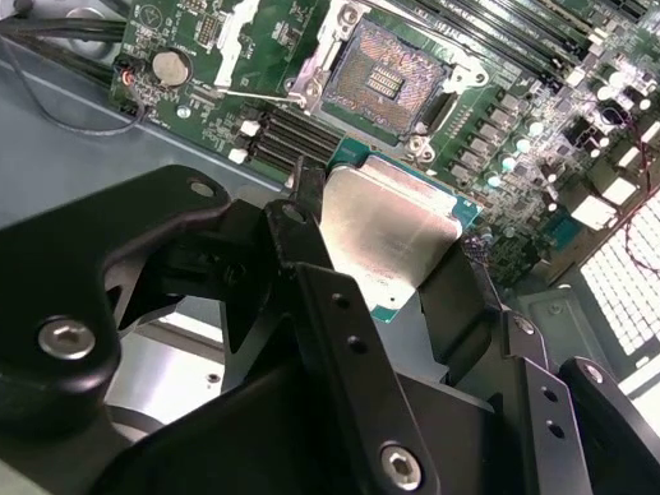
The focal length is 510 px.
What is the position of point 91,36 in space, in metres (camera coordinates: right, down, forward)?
(-0.139, -0.123, 0.297)

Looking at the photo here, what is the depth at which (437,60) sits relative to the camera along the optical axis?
0.28 metres

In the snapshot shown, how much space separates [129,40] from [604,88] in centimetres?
27.2

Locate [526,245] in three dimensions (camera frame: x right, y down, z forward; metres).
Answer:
(0.139, -0.001, 0.353)

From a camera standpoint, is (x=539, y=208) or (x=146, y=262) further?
(x=539, y=208)

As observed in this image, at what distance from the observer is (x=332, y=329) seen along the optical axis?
0.08 meters

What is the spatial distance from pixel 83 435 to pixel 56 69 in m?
0.31

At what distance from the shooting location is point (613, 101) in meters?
0.29

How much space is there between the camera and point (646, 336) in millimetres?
252

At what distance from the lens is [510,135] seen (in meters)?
0.31

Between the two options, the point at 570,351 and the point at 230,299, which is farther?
the point at 570,351

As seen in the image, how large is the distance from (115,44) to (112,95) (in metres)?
0.03

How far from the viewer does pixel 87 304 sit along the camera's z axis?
0.227 ft

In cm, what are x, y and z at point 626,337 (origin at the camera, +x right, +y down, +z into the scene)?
(15.9, 4.8, 26.3)

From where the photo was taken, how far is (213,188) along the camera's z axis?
109mm

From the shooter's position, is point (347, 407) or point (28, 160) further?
point (28, 160)

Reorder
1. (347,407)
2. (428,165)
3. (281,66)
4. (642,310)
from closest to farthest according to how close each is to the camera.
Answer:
(347,407), (642,310), (281,66), (428,165)

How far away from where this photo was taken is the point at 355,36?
276 millimetres

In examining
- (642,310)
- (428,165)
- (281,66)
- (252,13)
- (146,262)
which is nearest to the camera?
(146,262)

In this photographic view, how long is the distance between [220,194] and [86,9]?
0.26m

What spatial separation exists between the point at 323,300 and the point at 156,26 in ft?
0.84

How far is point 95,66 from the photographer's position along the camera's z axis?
315 mm

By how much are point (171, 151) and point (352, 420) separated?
275 mm
